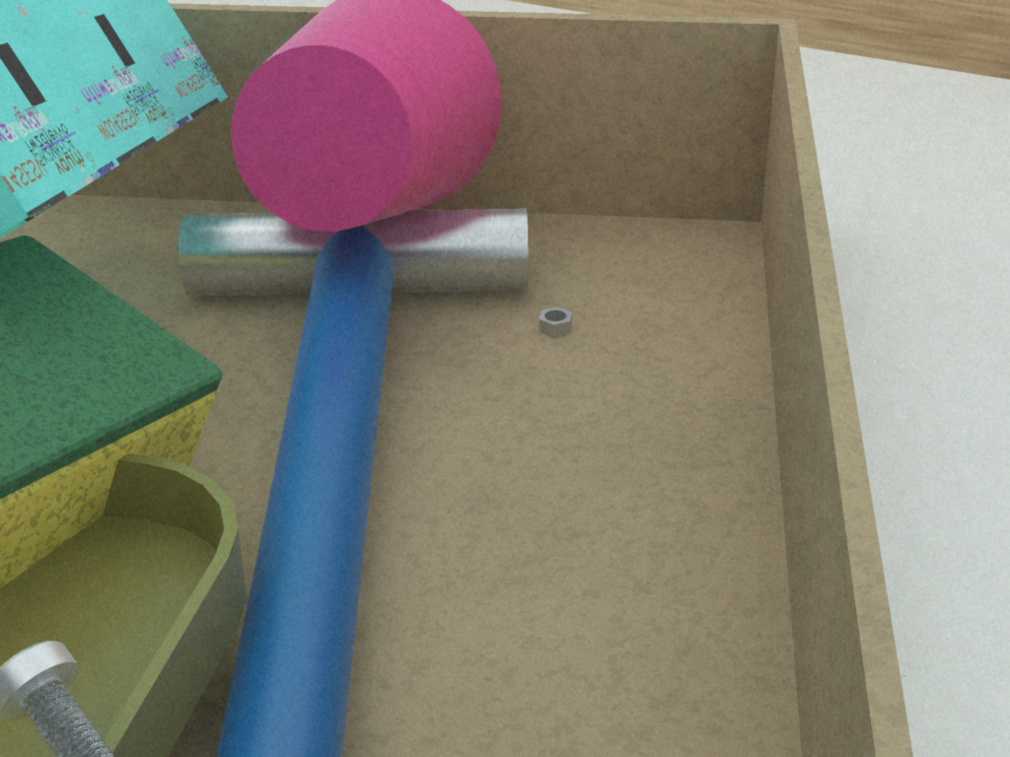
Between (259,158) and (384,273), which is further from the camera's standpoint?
(384,273)

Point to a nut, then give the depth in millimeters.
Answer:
[555,322], 456 millimeters

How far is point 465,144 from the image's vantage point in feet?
1.517

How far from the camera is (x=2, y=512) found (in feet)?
1.001

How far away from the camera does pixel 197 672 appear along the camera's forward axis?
0.969ft

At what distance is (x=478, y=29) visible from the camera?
498mm

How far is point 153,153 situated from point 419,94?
0.503 ft

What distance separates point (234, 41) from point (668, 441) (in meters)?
0.216

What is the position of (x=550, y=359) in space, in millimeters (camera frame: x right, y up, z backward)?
(14, 6, -448)

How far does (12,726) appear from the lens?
0.287 m

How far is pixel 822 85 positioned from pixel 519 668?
1.262ft

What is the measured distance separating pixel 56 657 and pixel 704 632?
0.507ft

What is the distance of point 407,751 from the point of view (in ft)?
1.034

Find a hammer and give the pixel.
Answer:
(327, 438)

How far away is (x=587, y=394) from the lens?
43.1 centimetres

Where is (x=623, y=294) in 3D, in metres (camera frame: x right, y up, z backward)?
(0.039, 0.027, -0.481)

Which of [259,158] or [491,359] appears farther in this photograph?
[491,359]

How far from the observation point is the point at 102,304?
36.5cm

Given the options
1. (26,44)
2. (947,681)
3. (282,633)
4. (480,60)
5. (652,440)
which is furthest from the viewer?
(480,60)
